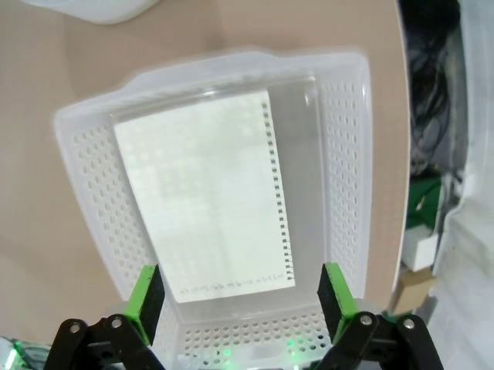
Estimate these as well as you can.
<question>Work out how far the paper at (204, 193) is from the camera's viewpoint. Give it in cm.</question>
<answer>Looks like 26.0 cm.</answer>
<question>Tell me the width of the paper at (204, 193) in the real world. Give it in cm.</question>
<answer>13.9 cm, roughly.</answer>
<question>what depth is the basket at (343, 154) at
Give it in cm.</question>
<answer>Around 21.6 cm.</answer>
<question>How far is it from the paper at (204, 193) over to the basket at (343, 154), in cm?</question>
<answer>My estimate is 12.9 cm.</answer>
